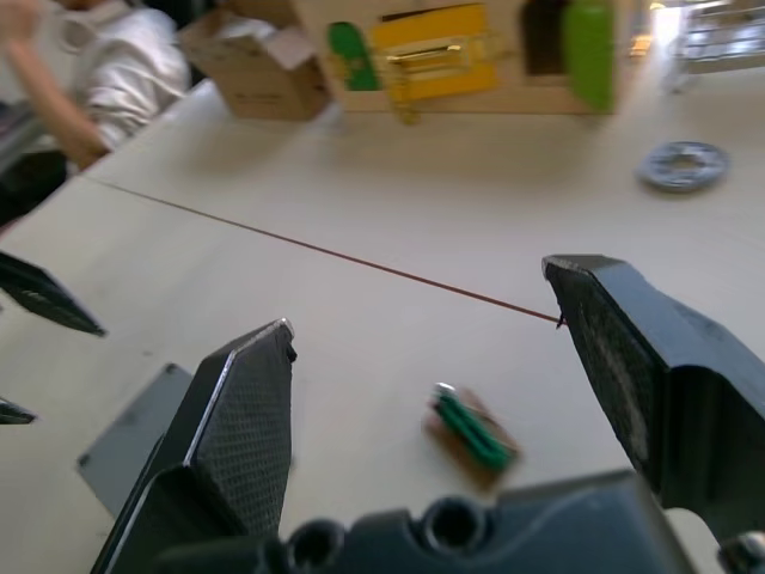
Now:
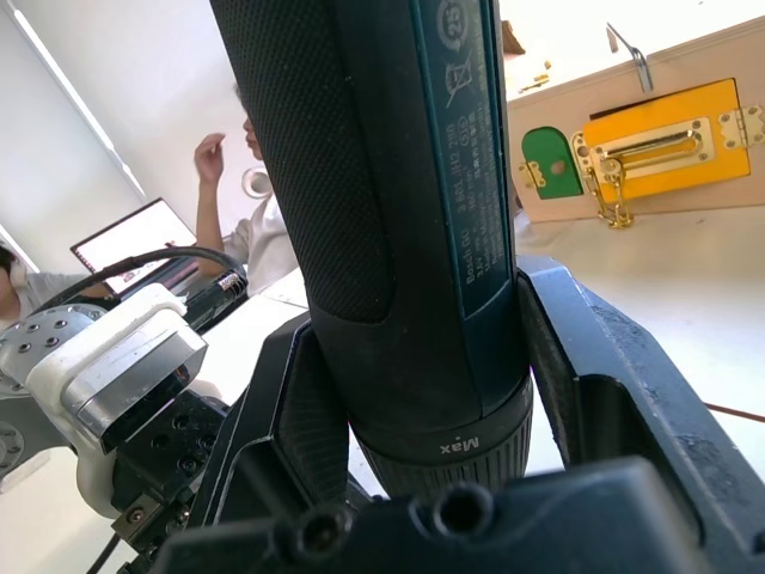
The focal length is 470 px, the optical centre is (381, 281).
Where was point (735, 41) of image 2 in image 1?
out of view
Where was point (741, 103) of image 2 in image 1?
[488, 26]
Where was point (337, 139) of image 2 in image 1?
moved
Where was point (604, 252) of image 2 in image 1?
[386, 148]
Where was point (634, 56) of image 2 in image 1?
out of view
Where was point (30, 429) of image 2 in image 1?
out of view
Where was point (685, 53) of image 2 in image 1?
out of view
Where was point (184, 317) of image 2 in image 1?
out of view
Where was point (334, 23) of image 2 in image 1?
out of view
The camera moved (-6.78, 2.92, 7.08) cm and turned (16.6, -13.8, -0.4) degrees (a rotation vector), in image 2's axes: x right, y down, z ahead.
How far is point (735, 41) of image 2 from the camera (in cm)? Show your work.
Match in image 1: out of view, so can't triangulate
Estimated depth ≈ 30.1 cm
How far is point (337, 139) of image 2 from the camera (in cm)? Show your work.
Match in image 1: it moved, so can't triangulate
Estimated depth ≈ 5.5 cm
